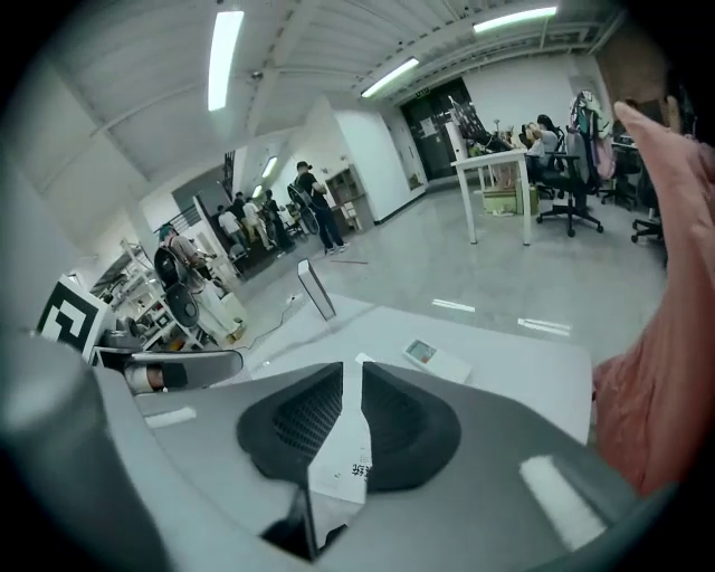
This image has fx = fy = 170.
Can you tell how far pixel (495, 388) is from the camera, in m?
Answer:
0.232 meters.
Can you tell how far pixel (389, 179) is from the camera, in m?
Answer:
3.296 meters.
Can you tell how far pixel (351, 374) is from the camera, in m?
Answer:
0.408 meters.
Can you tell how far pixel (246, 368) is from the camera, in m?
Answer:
0.584 meters.
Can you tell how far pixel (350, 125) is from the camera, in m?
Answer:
2.528 meters.
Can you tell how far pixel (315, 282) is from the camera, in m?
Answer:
0.576 meters.
